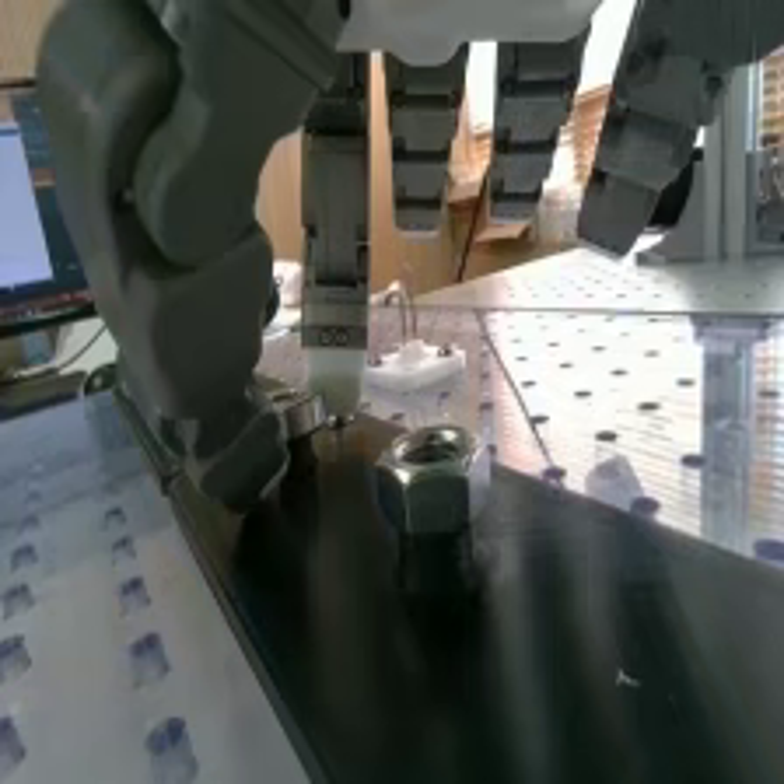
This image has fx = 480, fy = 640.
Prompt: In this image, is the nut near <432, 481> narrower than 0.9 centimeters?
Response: no

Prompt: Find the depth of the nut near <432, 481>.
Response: Close to 8.0 centimeters.

